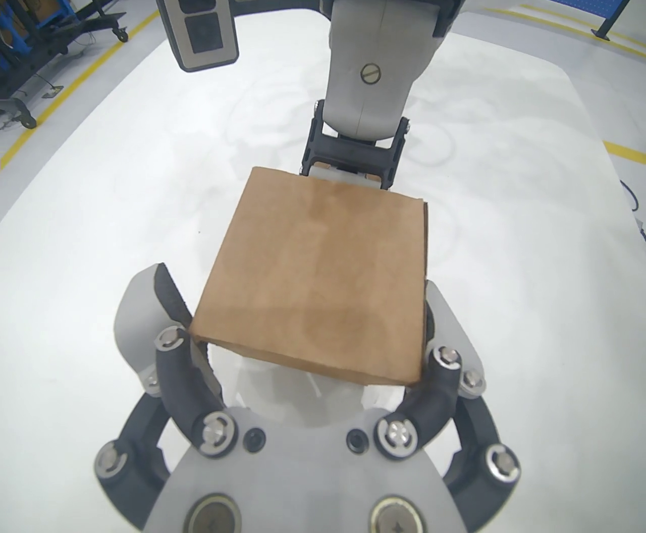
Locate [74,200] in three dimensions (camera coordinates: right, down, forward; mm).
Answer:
(-209, -63, 203)

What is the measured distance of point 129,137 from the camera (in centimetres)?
23.6

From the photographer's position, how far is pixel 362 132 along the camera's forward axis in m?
0.117

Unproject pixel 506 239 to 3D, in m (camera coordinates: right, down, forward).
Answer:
(0.165, -0.026, 0.194)

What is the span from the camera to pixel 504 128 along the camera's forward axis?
0.827 ft

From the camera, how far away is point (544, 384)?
0.488 ft

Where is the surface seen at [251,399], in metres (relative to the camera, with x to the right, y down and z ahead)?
(-0.034, 0.077, 0.144)

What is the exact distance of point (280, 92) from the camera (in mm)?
266

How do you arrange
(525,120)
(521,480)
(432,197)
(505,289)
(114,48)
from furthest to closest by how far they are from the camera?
(114,48)
(525,120)
(432,197)
(505,289)
(521,480)

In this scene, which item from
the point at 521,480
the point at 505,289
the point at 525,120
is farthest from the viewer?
the point at 525,120

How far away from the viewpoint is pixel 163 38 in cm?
156.6

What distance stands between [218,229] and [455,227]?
19.5cm

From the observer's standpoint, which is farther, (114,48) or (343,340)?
(114,48)

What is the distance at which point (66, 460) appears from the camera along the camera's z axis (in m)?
0.126

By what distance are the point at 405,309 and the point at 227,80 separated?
0.332 metres

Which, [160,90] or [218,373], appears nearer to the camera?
[218,373]

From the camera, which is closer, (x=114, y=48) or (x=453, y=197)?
(x=453, y=197)

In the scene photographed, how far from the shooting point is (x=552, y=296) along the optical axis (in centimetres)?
17.4

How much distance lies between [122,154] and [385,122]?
0.250m

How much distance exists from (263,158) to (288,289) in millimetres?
181

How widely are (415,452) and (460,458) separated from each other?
24 millimetres

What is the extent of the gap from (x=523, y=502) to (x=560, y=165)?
0.304 m

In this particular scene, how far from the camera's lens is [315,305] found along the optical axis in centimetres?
8.6
